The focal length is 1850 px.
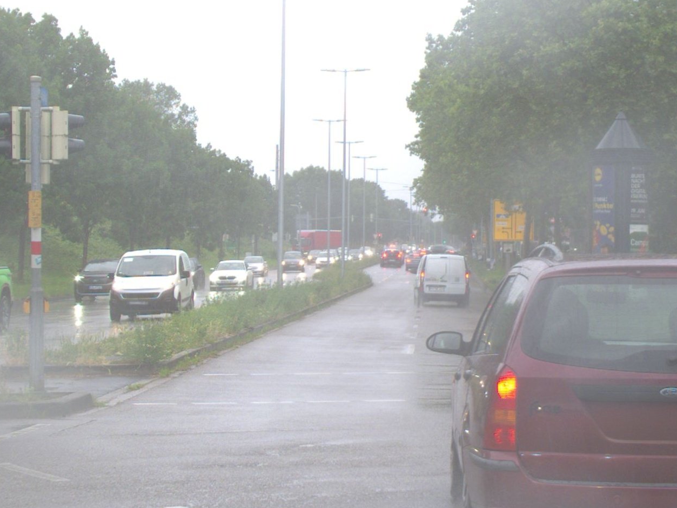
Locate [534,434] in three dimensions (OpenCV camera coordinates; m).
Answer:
(0.78, 0.71, 7.39)

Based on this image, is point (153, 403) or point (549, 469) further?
point (153, 403)

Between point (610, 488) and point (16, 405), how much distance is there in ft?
34.1

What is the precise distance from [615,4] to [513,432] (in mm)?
45868

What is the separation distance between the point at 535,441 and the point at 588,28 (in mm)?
48447

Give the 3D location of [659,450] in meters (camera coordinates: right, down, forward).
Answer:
(1.26, 0.77, 7.31)

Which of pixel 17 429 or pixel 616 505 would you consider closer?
pixel 616 505

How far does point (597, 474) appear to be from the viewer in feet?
23.9

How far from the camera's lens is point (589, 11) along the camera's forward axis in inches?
2183

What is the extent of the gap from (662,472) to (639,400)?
0.29m

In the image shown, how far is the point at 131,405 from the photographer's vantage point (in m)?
17.6

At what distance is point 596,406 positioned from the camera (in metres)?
7.30

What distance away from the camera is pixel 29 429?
17263 mm

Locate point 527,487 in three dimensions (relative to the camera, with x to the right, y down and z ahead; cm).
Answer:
(75, 92, 737)

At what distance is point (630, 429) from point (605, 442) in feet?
0.68

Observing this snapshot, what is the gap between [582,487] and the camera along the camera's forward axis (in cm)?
733

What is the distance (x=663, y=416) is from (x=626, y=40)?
47705mm

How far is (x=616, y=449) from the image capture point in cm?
730

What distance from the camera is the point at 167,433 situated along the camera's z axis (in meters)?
15.3

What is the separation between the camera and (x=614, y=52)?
54.2 meters

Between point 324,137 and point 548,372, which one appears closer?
point 548,372
